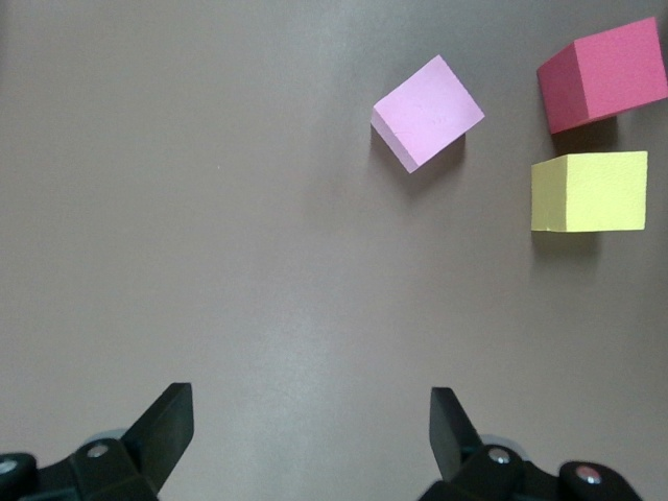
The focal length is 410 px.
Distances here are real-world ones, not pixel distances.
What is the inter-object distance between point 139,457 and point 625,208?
350mm

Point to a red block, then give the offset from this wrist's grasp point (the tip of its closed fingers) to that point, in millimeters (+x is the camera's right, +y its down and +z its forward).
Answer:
(604, 73), offset (212, -199, 138)

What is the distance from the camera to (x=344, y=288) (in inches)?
15.23

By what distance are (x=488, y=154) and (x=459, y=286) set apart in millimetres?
124

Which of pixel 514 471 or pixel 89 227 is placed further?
pixel 89 227

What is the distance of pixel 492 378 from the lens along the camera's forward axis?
388mm

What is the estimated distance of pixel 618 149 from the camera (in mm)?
363

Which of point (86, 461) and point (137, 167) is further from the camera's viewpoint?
point (137, 167)

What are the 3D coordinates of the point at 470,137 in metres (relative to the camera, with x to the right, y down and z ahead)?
(0.122, -0.108, 0.368)

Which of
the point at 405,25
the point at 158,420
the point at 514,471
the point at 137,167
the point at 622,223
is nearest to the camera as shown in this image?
the point at 514,471

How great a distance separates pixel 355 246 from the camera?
15.07 inches

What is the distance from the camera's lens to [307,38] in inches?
14.47

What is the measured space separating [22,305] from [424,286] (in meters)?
0.401

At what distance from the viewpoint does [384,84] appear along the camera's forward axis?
1.207ft

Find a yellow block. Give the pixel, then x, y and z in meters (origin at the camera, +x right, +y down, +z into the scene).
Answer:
(587, 190), at (0.191, -0.049, 0.307)

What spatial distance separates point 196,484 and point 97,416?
0.404ft

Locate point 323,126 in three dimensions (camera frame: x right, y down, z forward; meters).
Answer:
(-0.013, -0.119, 0.374)

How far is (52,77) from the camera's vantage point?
1.253 ft

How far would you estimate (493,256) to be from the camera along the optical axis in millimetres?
377
